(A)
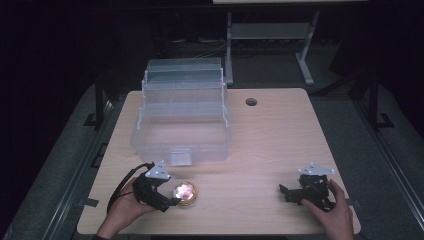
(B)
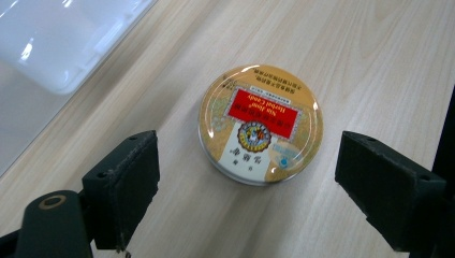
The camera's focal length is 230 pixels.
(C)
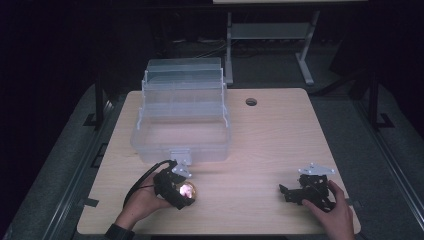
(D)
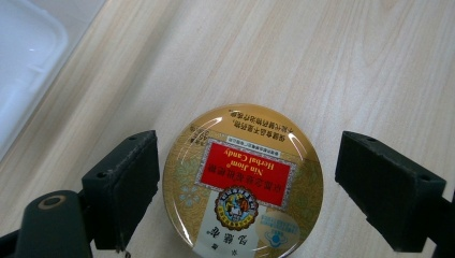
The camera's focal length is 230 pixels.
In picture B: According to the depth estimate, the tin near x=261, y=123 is 128 mm from the camera.
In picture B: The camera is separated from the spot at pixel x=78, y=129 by 146 mm.
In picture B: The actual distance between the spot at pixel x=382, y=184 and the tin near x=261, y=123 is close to 67 mm.
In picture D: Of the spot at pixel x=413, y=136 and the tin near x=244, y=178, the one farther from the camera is the spot at pixel x=413, y=136.
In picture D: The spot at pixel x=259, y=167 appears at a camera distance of 102 mm.
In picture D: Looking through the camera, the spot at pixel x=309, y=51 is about 141 mm away.
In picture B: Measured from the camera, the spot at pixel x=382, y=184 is 72 mm away.
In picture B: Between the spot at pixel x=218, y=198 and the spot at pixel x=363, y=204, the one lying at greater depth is the spot at pixel x=218, y=198.
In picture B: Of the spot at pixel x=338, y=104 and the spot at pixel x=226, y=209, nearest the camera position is the spot at pixel x=226, y=209.
